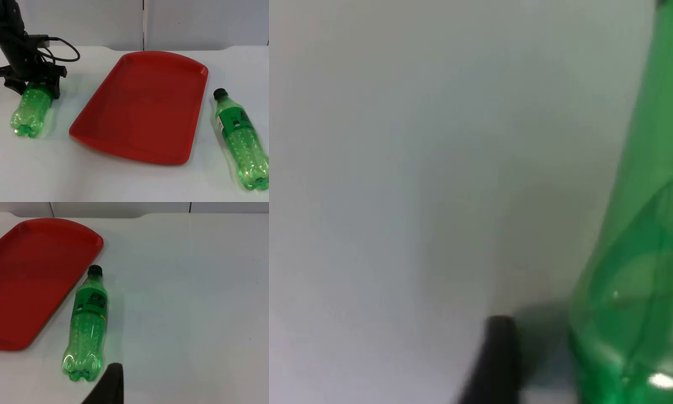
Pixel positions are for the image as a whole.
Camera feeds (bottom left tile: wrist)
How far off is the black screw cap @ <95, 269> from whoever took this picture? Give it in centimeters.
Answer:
53.6 centimeters
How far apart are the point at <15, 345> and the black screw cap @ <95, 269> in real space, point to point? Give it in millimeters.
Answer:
210 millimeters
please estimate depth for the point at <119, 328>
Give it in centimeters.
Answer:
48.0 centimeters
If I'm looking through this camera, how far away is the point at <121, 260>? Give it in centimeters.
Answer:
60.8 centimeters
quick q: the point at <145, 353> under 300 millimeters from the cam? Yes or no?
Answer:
no
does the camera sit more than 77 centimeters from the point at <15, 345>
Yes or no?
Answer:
no
